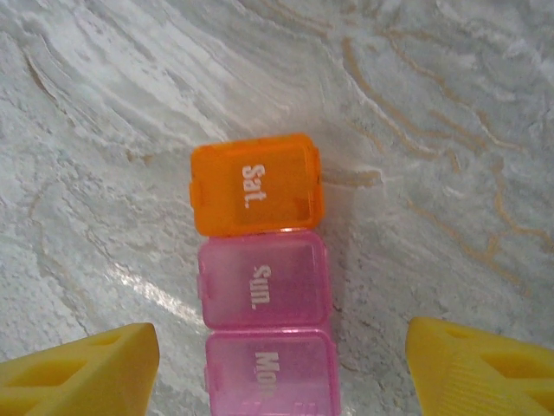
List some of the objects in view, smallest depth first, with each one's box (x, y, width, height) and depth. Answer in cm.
1. pink orange pill organizer: [205, 328, 135, 88]; 9.3 cm
2. pink orange pill organizer: [198, 231, 134, 98]; 9.6 cm

